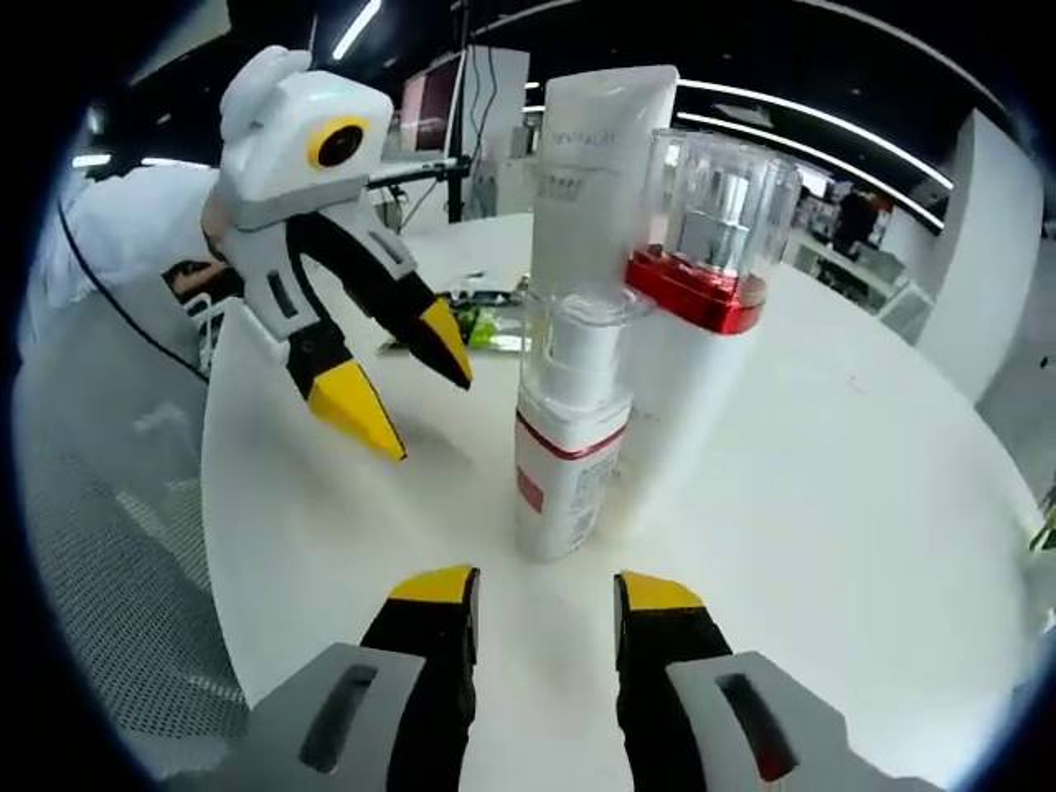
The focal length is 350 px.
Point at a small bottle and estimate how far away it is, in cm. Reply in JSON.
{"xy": [573, 396], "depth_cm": 8.8}
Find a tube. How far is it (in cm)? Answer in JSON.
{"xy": [603, 116], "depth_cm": 7.7}
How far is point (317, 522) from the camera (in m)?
0.150
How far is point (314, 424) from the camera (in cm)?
19.9
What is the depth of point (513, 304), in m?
0.329
